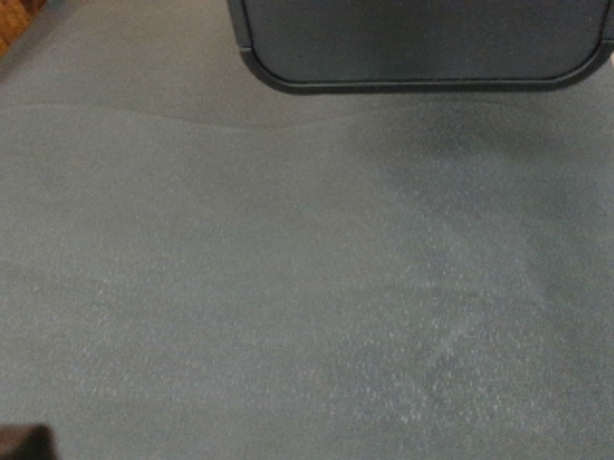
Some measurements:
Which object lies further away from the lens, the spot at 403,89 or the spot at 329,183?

The spot at 329,183.

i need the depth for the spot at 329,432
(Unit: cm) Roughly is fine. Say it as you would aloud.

Twenty-two centimetres.

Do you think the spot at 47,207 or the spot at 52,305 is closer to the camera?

The spot at 52,305.

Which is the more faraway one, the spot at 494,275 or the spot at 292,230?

The spot at 292,230.

